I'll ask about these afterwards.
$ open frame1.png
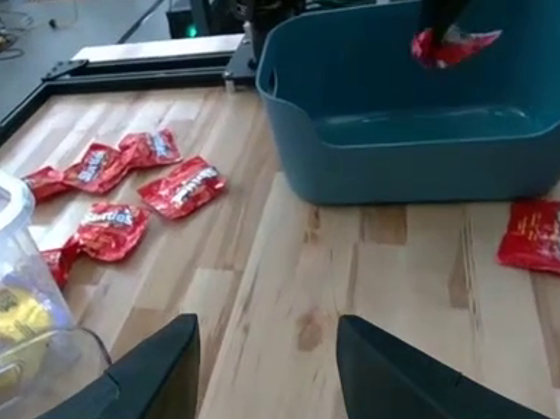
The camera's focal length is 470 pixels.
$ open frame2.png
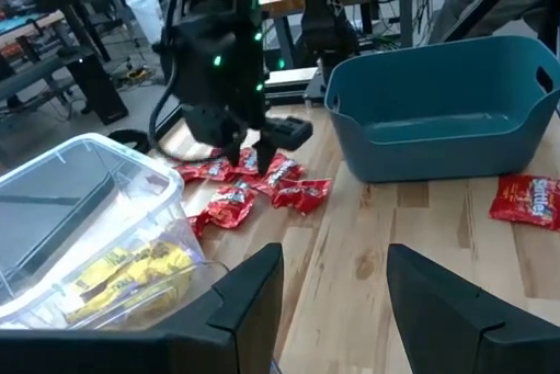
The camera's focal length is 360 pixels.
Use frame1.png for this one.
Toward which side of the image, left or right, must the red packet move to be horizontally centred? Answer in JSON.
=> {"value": "right"}
